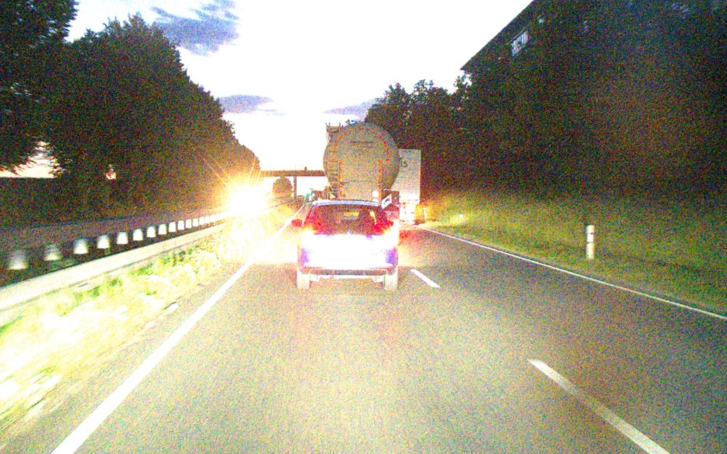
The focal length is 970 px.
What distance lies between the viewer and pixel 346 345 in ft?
33.1

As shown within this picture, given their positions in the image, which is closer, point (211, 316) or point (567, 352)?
point (567, 352)

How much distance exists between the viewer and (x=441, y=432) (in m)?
6.40

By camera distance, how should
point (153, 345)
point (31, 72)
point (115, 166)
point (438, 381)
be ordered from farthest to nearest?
point (115, 166) > point (31, 72) > point (153, 345) > point (438, 381)

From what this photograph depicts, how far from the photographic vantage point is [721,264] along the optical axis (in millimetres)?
20476

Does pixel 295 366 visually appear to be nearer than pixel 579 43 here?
Yes

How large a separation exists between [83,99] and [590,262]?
49.3 metres

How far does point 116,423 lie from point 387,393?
219 centimetres

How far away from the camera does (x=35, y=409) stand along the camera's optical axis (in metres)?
6.58

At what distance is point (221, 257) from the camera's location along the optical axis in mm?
20293

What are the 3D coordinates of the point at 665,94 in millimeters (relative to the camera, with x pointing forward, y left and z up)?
(47604, -14636, 6139)

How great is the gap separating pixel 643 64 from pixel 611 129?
446 cm

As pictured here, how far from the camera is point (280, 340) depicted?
10.4 meters

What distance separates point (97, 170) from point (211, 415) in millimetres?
70229

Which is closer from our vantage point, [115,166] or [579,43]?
[579,43]

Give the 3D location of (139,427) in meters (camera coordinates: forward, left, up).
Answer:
(6.52, 1.50, -1.28)

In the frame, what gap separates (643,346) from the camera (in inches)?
412

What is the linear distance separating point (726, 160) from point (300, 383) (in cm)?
3749

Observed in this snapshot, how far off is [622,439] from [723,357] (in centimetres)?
393

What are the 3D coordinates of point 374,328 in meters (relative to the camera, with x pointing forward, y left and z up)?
(11.47, -0.13, -1.12)

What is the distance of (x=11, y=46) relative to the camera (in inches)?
1751

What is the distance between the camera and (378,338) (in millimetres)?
10627

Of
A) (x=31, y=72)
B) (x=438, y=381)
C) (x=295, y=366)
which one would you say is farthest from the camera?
(x=31, y=72)
